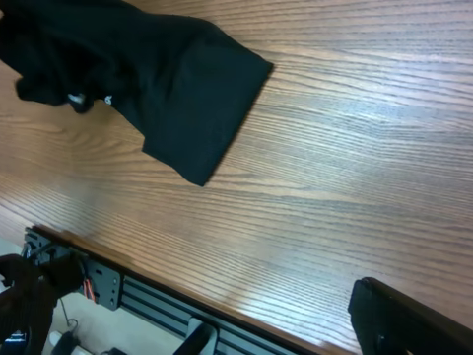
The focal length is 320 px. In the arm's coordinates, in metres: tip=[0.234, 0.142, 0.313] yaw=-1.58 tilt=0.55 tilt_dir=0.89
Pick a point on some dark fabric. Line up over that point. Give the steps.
Dark fabric: at (161, 52)
Going straight down, the gripper lands at: (318, 182)
Gap right in the picture: about -0.206 m
Gap up in the picture: about 0.168 m
Picture right, in the arm's axes = (cos(yaw), sin(yaw)) = (cos(-1.58), sin(-1.58)) = (-0.009, -1.000)
Picture up, in the arm's axes = (-sin(yaw), cos(yaw)) = (1.000, -0.009)
Move = gap right * picture right + gap up * picture up = -0.206 * (-0.009, -1.000) + 0.168 * (1.000, -0.009) = (0.170, 0.204) m
Goal = tip + move = (0.234, 0.142) + (0.170, 0.204) = (0.404, 0.346) m
Distance to move = sqrt(0.170^2 + 0.204^2) = 0.266 m
Already lined up (within 0.02 m)? 0.266 >= 0.02, so no
